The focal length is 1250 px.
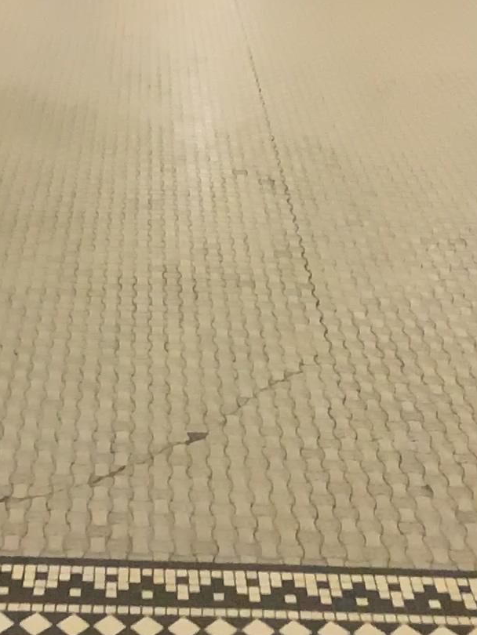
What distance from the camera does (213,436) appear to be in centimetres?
265

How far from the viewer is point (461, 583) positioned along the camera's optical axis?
2287 millimetres

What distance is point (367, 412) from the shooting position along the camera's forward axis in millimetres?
2781

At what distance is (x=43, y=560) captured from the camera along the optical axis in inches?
88.6

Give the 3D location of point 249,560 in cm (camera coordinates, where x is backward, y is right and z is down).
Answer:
(-230, 2, 44)

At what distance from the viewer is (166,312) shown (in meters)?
3.13

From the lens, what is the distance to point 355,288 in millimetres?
3325

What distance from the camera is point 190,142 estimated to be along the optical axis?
13.9 feet

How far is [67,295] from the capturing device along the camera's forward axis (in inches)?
125

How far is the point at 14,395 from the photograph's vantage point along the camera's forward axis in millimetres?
2732
